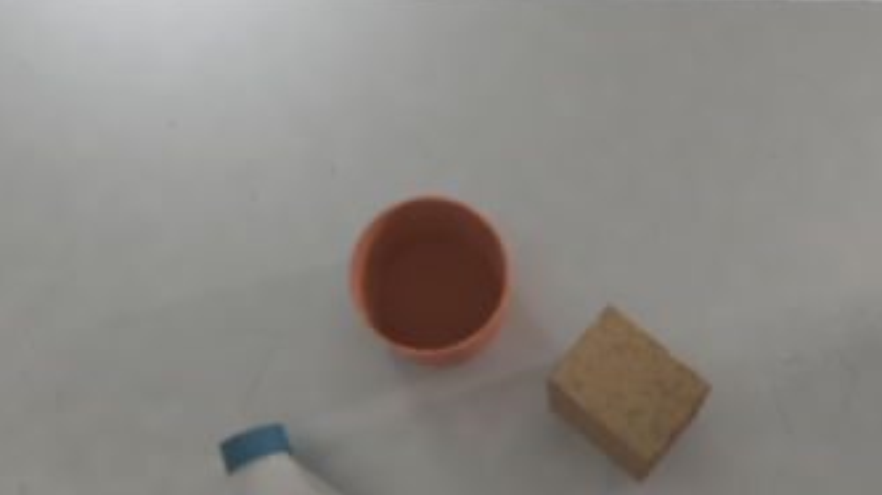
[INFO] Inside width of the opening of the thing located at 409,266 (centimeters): 6.8
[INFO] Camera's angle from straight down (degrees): 14
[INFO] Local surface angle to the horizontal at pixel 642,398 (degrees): 0
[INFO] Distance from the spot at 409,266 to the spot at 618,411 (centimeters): 15.4
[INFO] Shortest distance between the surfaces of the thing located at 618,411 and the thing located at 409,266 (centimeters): 3.7
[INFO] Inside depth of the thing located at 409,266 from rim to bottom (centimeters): 6.0
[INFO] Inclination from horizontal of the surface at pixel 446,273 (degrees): 0
